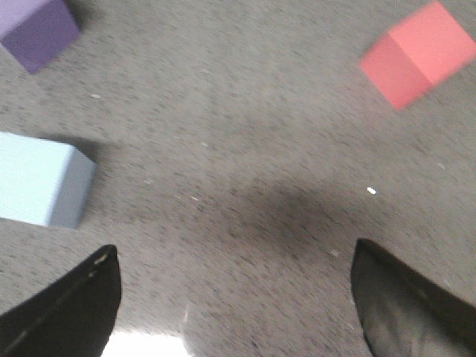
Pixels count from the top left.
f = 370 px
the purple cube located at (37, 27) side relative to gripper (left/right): left
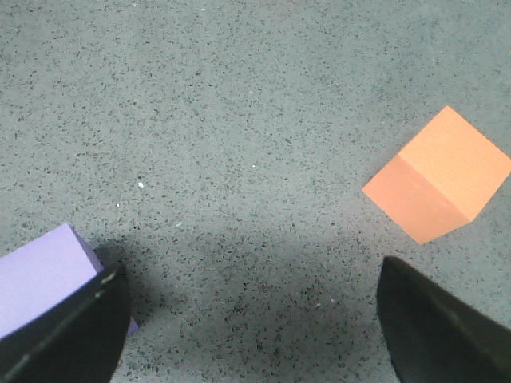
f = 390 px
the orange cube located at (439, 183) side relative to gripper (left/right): right
